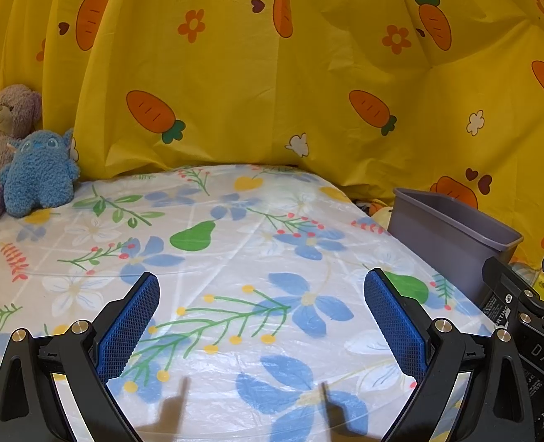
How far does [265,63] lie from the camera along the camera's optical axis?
0.425 m

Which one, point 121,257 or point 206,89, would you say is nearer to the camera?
point 121,257

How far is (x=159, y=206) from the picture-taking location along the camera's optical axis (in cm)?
41.8

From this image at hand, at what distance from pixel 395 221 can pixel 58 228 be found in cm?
57.1

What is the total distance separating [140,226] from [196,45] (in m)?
0.398

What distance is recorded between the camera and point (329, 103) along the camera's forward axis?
1.891 feet

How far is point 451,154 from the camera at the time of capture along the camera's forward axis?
525 millimetres

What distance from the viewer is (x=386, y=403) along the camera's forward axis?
0.151 metres

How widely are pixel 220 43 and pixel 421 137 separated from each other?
1.930ft

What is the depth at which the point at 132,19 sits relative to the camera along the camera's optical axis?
348 mm

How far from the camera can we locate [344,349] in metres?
0.205

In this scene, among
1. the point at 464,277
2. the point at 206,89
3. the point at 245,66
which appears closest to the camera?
the point at 464,277

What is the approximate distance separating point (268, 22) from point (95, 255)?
0.498 m

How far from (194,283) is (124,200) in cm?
26.7

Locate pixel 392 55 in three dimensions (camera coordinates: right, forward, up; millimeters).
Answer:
(326, 508, 429)

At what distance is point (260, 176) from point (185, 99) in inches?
9.80

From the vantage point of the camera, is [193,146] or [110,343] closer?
[110,343]

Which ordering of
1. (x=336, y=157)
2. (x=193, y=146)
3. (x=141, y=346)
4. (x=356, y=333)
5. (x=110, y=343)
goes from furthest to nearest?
(x=336, y=157)
(x=193, y=146)
(x=356, y=333)
(x=141, y=346)
(x=110, y=343)

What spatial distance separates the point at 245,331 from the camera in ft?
0.714

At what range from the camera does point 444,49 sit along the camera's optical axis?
434mm

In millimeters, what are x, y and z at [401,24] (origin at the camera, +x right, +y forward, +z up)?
(336, 431, 485)

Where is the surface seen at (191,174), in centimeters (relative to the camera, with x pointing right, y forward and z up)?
(-17.2, 52.0, 9.8)

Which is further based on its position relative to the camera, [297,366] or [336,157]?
[336,157]
